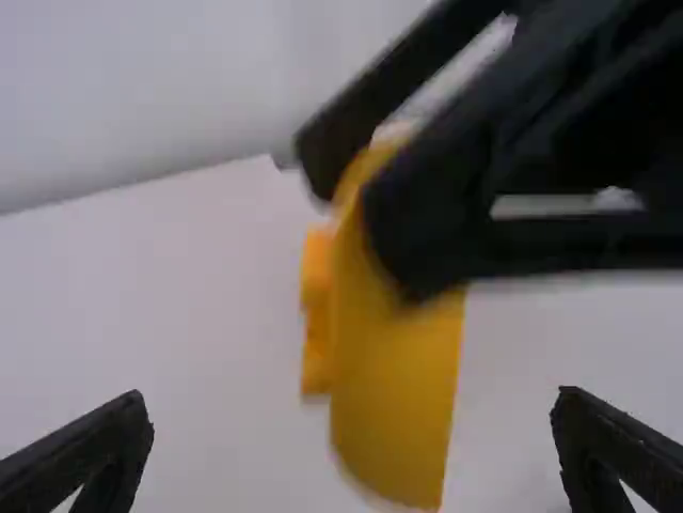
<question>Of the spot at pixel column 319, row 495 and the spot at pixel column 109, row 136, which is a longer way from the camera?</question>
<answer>It's the spot at pixel column 109, row 136.</answer>
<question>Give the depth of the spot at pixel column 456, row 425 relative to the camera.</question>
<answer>I'd estimate 10.3 inches.</answer>
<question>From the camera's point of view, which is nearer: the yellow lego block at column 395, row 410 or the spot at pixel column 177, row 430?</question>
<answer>The yellow lego block at column 395, row 410 is closer to the camera.</answer>
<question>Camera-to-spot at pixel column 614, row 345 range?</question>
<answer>The camera is 12.1 inches from the spot at pixel column 614, row 345.</answer>
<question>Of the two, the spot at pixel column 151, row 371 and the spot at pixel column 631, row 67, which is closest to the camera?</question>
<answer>The spot at pixel column 631, row 67 is closest.</answer>
